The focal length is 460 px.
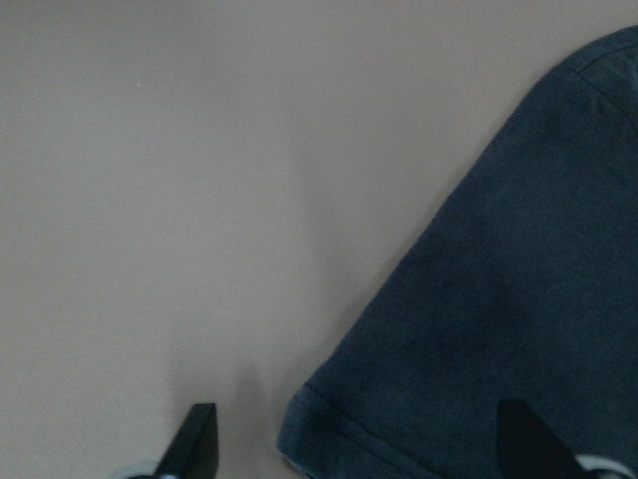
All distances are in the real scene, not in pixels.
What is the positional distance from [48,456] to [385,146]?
0.601ft

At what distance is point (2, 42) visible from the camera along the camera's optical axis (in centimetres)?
21.7

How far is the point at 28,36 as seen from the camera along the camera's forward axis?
220 mm

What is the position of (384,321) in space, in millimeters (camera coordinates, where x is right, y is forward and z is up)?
(26, 187, -32)

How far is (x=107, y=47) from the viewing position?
0.735 feet

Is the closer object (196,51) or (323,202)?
(323,202)

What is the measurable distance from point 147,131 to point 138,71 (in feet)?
0.113

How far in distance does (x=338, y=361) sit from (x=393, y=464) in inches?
1.60

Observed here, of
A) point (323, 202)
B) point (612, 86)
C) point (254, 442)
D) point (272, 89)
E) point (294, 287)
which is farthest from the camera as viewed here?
point (612, 86)

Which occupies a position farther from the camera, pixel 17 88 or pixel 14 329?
pixel 17 88

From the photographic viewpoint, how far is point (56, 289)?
176mm

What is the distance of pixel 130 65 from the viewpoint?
222mm

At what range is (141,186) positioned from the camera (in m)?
0.199

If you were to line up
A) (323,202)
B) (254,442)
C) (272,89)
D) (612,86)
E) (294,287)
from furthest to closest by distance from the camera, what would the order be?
1. (612,86)
2. (272,89)
3. (323,202)
4. (294,287)
5. (254,442)

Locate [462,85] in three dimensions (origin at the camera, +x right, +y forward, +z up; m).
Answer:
(0.075, 0.245, 0.083)

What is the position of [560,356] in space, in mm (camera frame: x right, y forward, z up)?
(99, 189, -47)

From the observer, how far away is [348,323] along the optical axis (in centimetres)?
18.3

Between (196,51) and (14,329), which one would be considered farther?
(196,51)

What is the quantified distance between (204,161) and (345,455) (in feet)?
0.441

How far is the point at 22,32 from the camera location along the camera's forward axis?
221 mm

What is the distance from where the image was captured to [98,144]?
0.670 ft

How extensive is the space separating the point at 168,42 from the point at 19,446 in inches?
7.29
